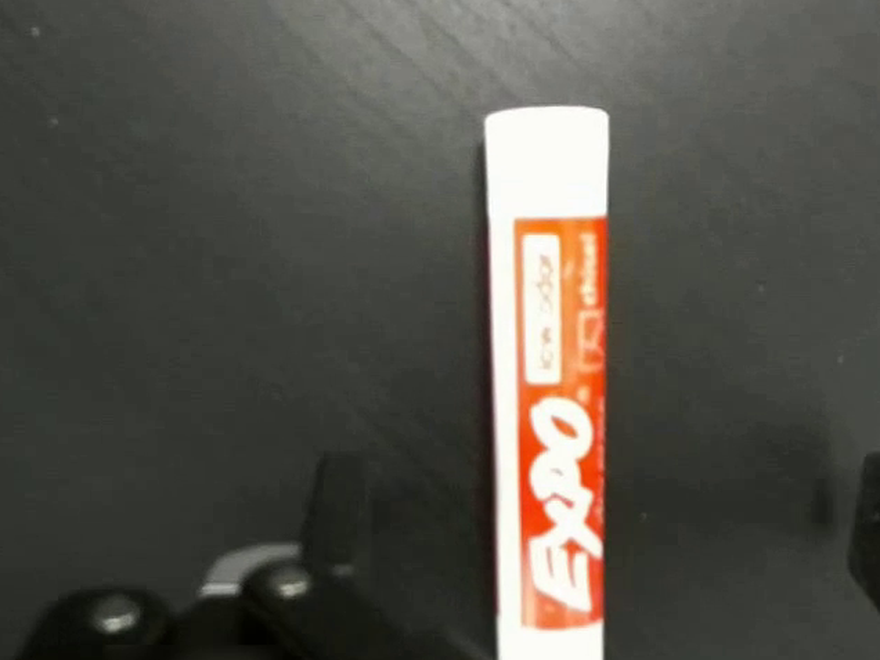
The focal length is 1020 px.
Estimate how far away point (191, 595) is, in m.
0.176
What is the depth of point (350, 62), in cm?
16.5
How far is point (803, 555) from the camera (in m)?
0.180
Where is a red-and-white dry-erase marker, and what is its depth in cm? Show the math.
Location: (551, 139)
Edge pixels: (494, 417), (603, 417)
Apparent size = 603 - 494 = 109 px
Real size ≈ 1.7 cm
Distance = focal length · real size / apparent size = 1020 · 1.7 / 109 = 15.9 cm
